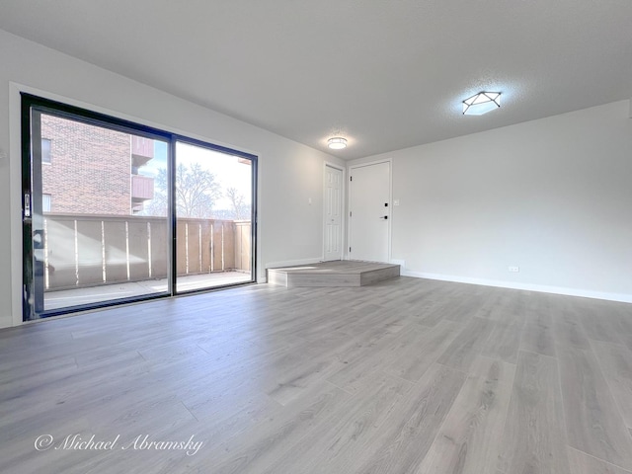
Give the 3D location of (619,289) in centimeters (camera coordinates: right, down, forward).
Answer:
(415, 72, 348)

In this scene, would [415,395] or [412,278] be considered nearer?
[415,395]

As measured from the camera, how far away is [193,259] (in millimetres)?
4449

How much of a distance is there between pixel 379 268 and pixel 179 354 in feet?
12.5

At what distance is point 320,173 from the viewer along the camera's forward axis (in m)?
5.73

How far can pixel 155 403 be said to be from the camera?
4.40ft

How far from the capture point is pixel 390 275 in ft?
17.0

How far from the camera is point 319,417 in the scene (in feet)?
4.12

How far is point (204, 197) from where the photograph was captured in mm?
3979

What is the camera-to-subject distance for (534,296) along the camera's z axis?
3715 millimetres

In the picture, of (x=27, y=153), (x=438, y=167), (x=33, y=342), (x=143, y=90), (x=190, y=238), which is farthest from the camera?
(x=438, y=167)

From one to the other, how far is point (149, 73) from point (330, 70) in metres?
2.07

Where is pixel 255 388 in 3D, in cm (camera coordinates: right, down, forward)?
(-35, 88, 148)

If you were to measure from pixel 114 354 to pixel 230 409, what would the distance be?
1192mm

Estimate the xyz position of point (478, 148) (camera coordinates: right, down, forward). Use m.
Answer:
(2.91, -1.58, 4.57)

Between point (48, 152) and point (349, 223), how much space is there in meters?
5.24

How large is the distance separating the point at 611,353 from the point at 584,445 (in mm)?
1468

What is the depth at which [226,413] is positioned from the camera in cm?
127

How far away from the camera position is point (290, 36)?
7.68ft

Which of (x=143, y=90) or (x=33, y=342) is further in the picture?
(x=143, y=90)

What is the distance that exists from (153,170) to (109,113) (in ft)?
2.39

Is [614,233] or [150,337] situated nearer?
[150,337]

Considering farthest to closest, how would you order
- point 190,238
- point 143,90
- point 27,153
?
point 190,238, point 143,90, point 27,153
